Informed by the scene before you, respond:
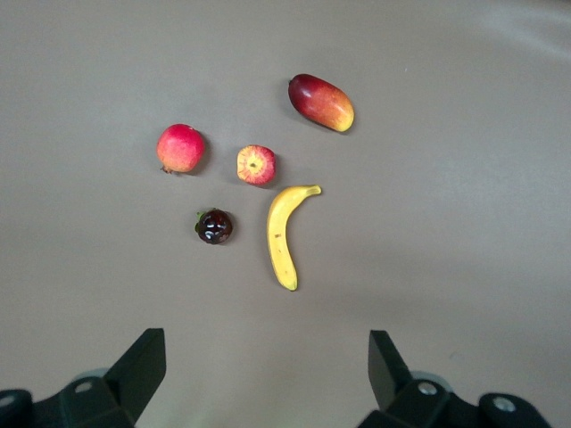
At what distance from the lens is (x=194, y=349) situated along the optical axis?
25.78 inches

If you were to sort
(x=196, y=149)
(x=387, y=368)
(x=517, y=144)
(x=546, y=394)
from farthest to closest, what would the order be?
(x=546, y=394), (x=517, y=144), (x=196, y=149), (x=387, y=368)

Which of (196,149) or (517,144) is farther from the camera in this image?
(517,144)

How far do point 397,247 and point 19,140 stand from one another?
71.3cm

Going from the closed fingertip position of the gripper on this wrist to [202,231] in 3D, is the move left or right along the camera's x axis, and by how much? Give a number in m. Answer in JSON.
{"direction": "left", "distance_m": 0.135}

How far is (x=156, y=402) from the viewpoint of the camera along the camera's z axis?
667 millimetres

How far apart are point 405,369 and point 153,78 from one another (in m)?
0.64

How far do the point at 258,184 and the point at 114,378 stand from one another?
0.47 m

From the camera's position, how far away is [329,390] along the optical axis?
65.9cm

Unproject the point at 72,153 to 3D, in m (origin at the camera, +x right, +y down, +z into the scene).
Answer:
(-0.391, -0.116, 0.622)

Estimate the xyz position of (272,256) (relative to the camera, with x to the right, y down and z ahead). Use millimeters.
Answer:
(-27, 67, 599)

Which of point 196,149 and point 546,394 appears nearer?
point 196,149

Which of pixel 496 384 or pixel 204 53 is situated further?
pixel 496 384

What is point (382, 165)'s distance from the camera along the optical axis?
615 mm

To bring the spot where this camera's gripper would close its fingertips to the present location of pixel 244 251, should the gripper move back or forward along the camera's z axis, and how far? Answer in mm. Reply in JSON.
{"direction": "forward", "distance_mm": 471}

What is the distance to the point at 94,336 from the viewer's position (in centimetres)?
65.6

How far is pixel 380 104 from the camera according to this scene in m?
0.60

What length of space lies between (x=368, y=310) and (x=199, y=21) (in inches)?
23.55

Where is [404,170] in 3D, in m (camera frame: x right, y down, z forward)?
(0.207, -0.084, 0.615)

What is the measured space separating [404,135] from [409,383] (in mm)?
562

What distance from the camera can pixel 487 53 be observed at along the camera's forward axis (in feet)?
1.94

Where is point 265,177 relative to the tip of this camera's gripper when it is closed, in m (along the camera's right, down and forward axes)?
(-0.027, -0.127, 0.395)

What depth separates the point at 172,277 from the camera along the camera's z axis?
0.64 m

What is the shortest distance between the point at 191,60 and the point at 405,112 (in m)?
0.39

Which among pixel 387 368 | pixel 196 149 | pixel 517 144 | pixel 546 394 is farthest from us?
pixel 546 394

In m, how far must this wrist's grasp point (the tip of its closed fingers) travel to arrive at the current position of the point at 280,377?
0.55

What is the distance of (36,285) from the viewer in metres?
0.65
